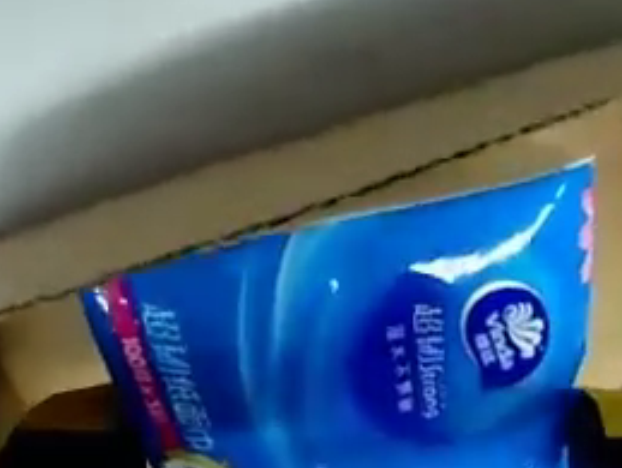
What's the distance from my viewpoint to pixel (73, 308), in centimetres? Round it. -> About 14 centimetres from the camera.
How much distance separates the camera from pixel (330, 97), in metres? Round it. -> The camera is 0.13 metres from pixel (330, 97).
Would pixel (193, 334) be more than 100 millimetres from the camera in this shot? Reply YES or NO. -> NO
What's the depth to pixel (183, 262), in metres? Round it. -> Its depth is about 0.08 metres.
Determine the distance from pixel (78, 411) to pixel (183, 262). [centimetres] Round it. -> Estimated: 5 centimetres.
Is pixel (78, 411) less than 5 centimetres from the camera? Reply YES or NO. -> NO
